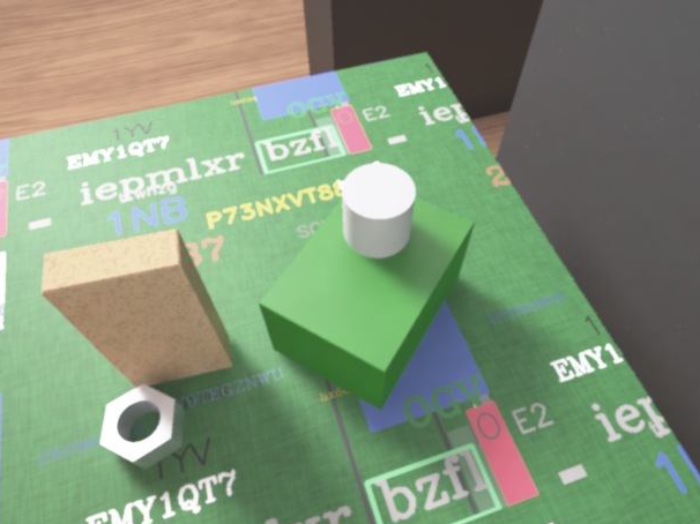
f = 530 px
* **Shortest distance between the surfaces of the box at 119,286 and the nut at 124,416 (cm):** 0.6 cm
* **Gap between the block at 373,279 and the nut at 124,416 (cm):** 5.4 cm
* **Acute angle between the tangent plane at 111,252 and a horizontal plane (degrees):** 0°
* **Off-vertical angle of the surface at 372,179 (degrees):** 90°
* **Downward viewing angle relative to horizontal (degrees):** 56°
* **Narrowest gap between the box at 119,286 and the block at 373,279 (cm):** 2.3 cm
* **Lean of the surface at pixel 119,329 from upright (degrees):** 0°
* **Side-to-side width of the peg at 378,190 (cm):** 3.4 cm
